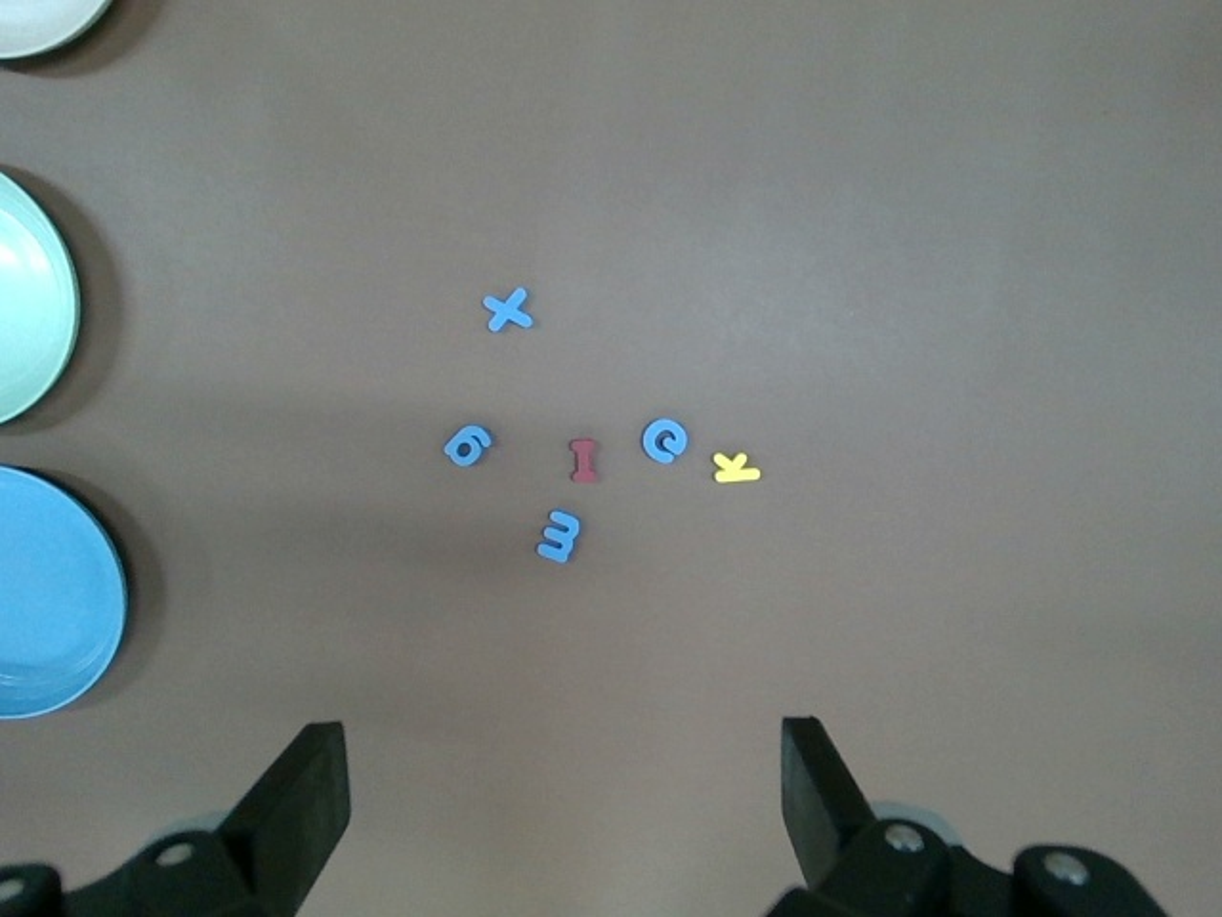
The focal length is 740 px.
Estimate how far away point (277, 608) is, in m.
0.571
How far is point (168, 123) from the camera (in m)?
0.521
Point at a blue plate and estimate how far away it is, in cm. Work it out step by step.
Pixel: (62, 572)
Endpoints: (63, 491), (63, 705)
Size in the image = 705 - 491 = 214 px
Real size ≈ 16.3 cm
Distance from the camera = focal length * real size / size in the image = 740 * 16.3 / 214 = 56.4 cm
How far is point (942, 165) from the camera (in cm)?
51.7
